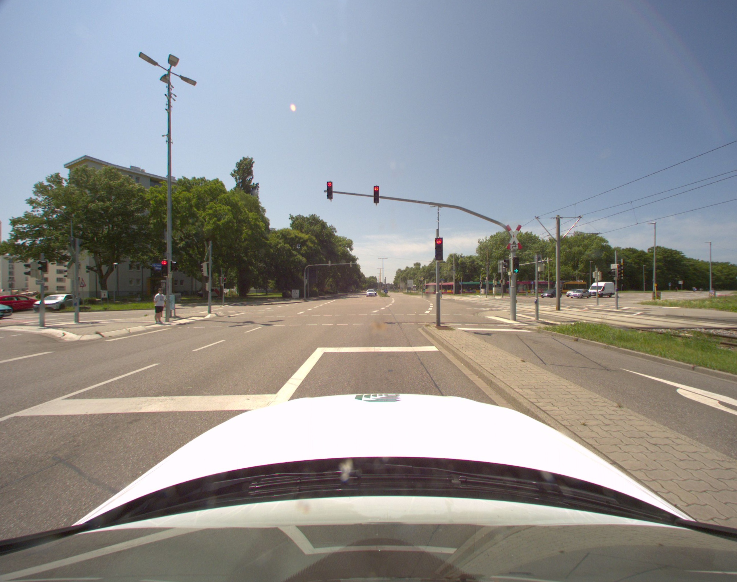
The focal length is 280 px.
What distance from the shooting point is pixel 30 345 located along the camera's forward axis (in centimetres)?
846

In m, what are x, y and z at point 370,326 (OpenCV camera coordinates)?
(-0.11, 1.46, 10.98)

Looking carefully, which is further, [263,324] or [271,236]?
[271,236]

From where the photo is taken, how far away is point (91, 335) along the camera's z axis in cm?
954

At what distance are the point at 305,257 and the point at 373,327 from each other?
1406 inches

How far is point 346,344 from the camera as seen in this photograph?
7607 millimetres

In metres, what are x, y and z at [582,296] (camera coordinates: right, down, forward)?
(33.73, 1.11, 44.49)

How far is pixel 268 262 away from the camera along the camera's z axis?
151 feet

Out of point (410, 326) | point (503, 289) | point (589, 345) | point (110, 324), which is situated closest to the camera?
point (589, 345)

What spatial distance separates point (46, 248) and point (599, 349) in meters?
48.3

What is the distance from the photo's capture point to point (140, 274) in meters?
50.9

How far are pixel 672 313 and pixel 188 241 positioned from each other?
4925cm

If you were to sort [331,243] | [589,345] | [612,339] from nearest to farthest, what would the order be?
[612,339] → [589,345] → [331,243]

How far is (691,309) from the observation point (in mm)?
19945

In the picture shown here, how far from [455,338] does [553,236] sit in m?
18.4

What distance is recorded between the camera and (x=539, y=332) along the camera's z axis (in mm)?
9962

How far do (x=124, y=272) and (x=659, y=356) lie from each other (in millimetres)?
66742

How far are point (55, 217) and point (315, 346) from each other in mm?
46129

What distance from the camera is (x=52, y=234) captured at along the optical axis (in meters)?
33.8

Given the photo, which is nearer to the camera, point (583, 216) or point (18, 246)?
point (583, 216)

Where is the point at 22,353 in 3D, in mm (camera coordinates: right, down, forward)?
(-9323, 1677, 7314)

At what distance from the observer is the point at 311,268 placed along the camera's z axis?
49.5 metres

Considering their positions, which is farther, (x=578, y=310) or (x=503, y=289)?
(x=503, y=289)
